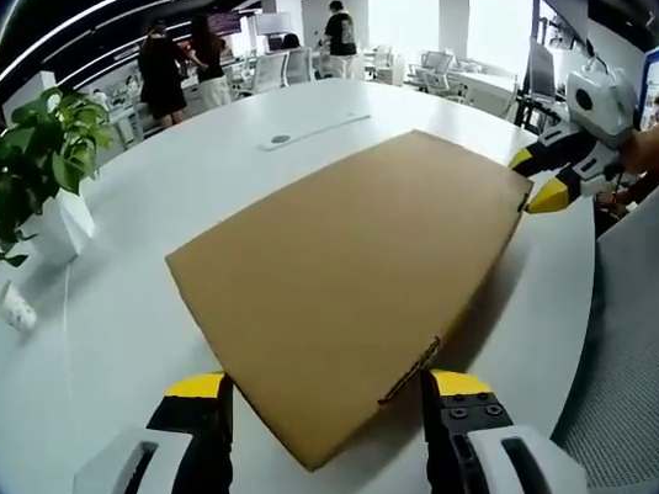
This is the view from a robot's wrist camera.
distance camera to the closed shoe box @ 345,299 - 12.2 centimetres
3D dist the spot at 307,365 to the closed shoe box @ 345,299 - 3.7 centimetres
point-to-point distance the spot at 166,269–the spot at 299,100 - 70.9 centimetres
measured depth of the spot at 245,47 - 402.9 centimetres
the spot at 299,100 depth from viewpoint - 75.7 centimetres
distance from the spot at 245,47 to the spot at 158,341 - 594.1 centimetres
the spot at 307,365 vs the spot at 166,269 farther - the spot at 166,269
